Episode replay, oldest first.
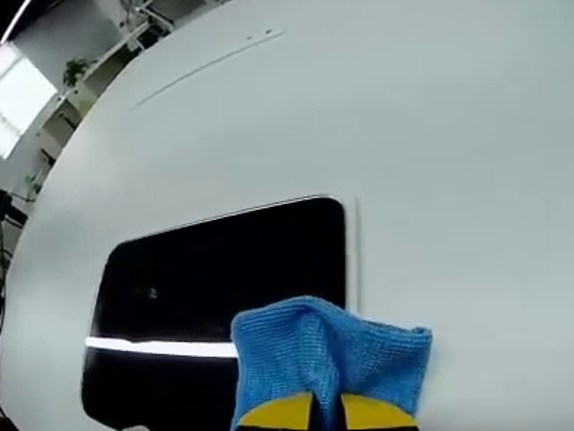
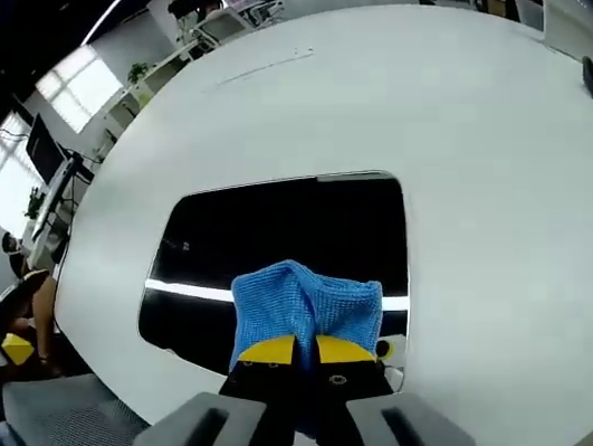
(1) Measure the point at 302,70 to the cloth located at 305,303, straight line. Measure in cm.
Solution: Roughly 37 centimeters in a straight line.
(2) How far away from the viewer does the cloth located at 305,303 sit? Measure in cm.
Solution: Roughly 11 centimeters.
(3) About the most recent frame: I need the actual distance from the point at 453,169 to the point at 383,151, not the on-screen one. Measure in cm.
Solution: My estimate is 6 centimeters.
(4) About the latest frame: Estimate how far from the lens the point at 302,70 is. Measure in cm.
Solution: Estimated at 33 centimeters.
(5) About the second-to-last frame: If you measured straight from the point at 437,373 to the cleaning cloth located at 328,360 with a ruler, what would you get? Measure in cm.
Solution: roughly 5 centimeters
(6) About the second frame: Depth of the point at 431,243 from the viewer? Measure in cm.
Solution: That's 13 centimeters.
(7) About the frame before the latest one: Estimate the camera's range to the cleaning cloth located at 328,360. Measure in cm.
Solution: The camera is 10 centimeters from the cleaning cloth located at 328,360.
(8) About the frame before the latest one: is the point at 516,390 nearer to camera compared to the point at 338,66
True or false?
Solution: True
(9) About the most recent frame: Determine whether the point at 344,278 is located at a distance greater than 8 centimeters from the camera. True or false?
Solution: True
